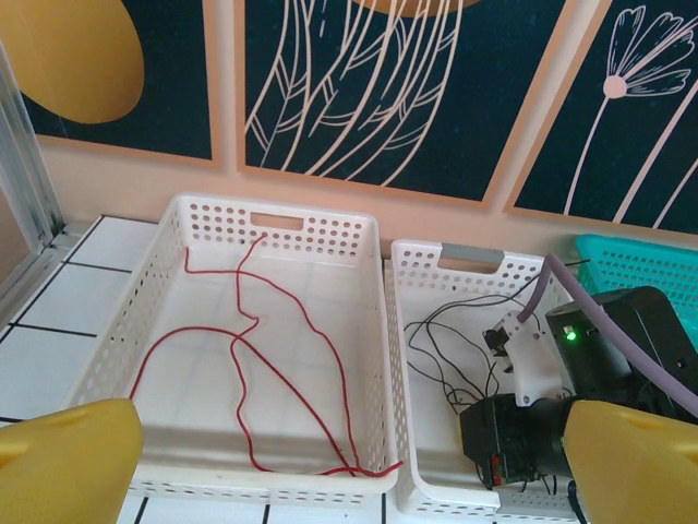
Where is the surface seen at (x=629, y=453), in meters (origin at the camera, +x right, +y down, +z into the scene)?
(0.049, 0.033, 0.075)

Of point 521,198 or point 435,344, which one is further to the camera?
point 521,198

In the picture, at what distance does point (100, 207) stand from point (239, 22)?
1.077 feet

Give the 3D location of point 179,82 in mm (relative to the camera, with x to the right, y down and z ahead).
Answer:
(-186, -202, 476)

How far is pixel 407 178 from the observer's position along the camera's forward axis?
0.544 m

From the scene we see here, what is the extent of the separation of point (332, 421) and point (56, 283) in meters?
0.362

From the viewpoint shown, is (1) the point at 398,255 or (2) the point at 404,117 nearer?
(2) the point at 404,117

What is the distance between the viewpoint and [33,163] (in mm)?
537

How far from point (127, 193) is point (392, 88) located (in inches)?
14.70

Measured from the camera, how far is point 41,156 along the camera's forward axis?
0.543m

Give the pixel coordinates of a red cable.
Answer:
(281, 376)

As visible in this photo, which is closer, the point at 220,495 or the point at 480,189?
the point at 220,495

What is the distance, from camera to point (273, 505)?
36.1cm

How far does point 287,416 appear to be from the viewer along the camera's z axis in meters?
0.419

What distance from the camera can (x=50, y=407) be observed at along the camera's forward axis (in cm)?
39.4

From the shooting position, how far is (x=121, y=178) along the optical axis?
561mm

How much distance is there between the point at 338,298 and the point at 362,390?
13.2 cm

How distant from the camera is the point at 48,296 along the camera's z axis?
1.595 feet
